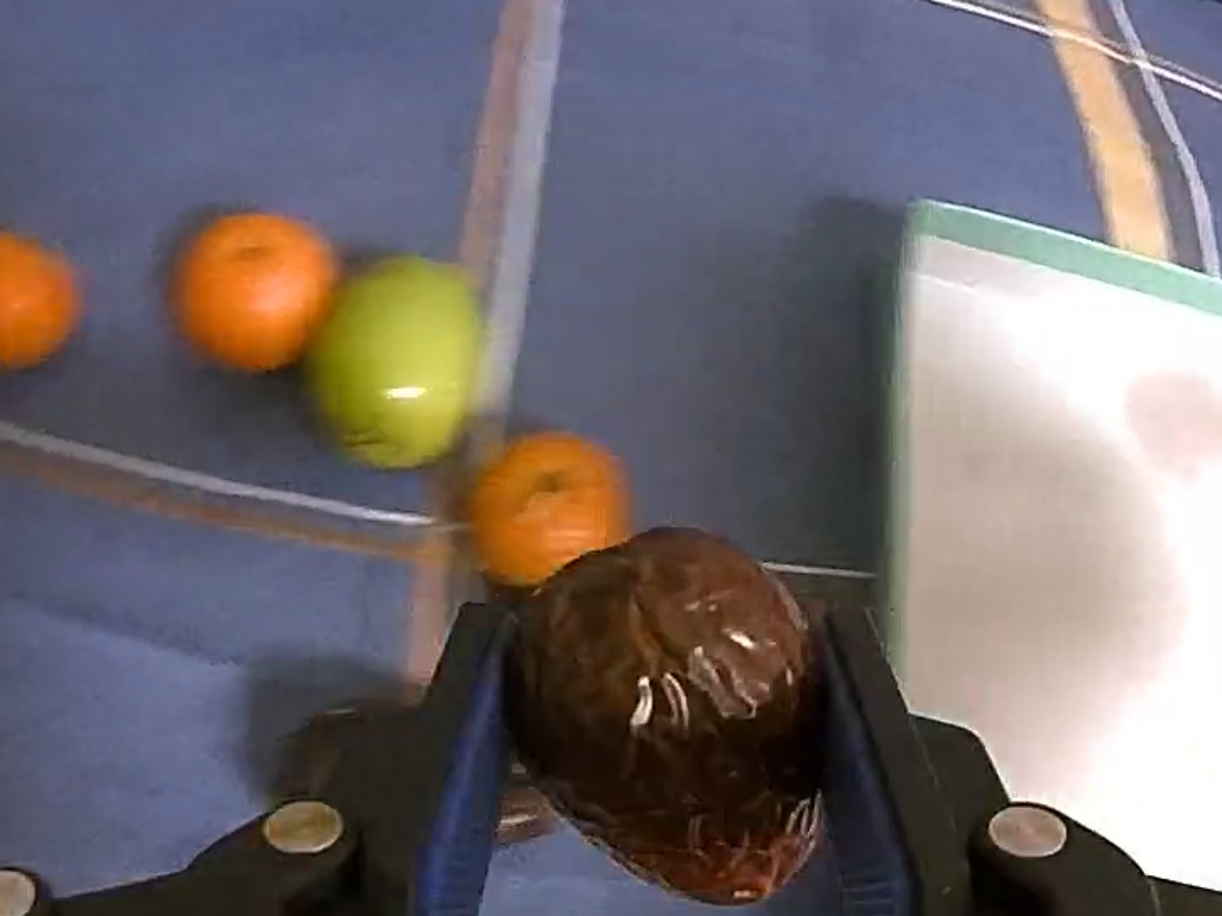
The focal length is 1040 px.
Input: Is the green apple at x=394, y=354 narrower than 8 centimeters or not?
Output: yes
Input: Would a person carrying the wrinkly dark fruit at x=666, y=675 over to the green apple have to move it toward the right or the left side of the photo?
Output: left
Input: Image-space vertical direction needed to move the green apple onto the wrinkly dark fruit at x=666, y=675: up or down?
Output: down
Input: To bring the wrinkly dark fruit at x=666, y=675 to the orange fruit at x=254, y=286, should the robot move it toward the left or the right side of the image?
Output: left
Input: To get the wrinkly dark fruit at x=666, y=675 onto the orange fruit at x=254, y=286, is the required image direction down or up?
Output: up
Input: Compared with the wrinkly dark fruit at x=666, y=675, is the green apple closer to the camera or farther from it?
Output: farther
